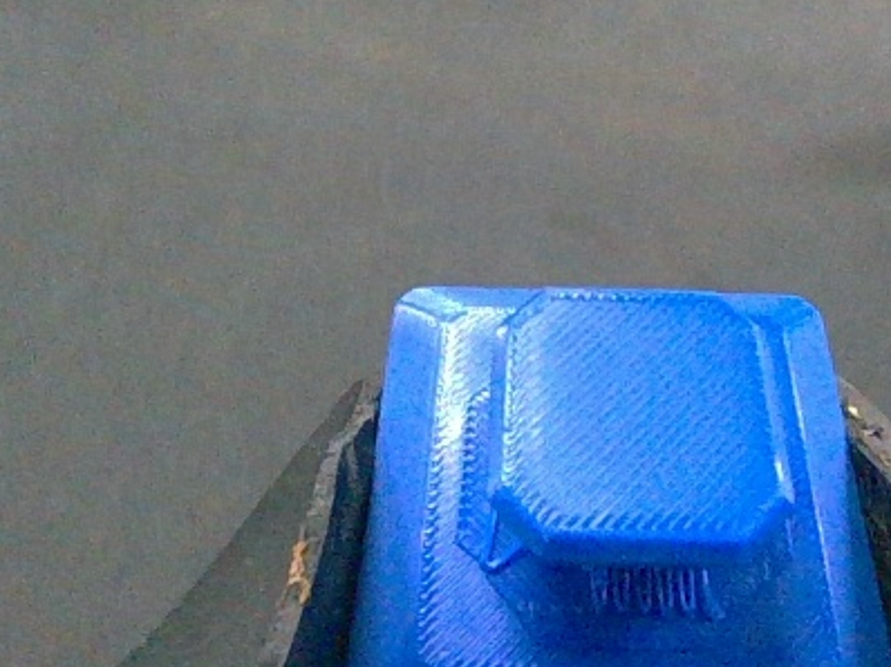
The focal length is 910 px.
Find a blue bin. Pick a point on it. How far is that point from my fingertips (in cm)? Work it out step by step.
Where the fingertips would meet: at (595, 420), depth: about 10.0 cm
Blue bin: at (618, 531), depth: about 6.4 cm
Ahead = object depth - fingertip depth = 6.4 - 10.0 = -3.6 cm
Right of the fingertips: about -0.1 cm
Down from the fingertips: about 0.0 cm
Distance = sqrt(ahead^2 + right^2 + down^2) = sqrt((-3.6)^2 + (-0.1)^2 + 0.0^2) = 3.6 cm
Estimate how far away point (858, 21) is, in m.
0.533
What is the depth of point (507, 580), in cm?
7.1
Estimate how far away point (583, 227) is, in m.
0.415
